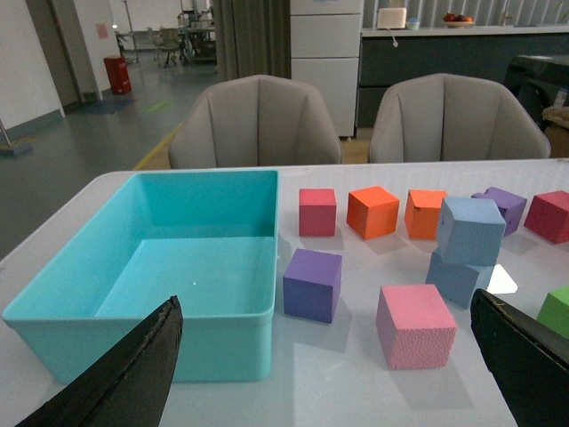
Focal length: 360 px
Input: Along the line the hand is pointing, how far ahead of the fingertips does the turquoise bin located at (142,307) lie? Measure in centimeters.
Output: 25.6 cm.
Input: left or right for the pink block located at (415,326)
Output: Right.
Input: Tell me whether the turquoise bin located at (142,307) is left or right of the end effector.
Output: Left.
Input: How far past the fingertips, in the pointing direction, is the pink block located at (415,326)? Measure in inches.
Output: 6.3 in.
